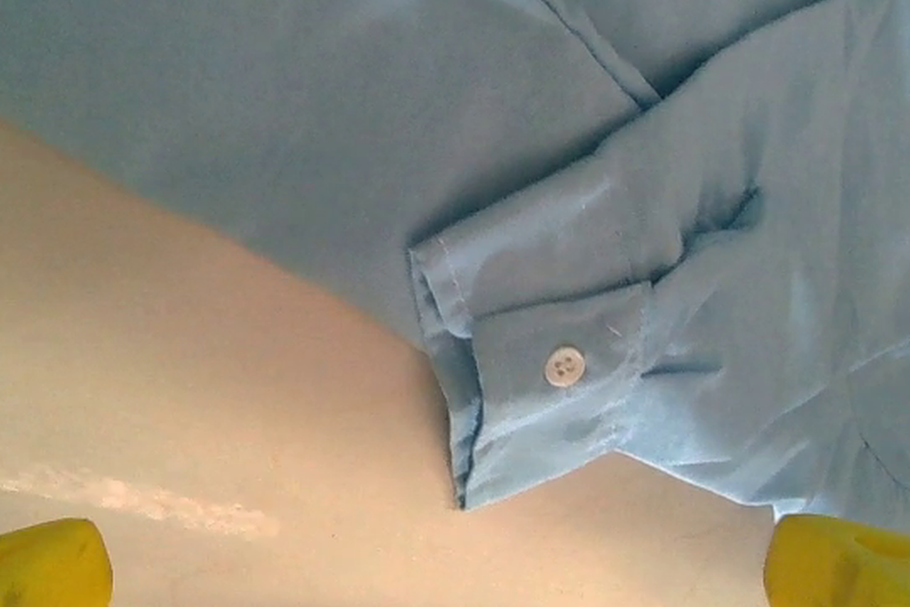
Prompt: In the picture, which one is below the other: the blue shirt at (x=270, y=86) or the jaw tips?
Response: the jaw tips

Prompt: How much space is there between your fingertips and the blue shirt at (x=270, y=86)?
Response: about 9.6 cm

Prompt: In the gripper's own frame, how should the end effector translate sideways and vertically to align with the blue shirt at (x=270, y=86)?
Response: left 3.4 cm, then up 5.3 cm

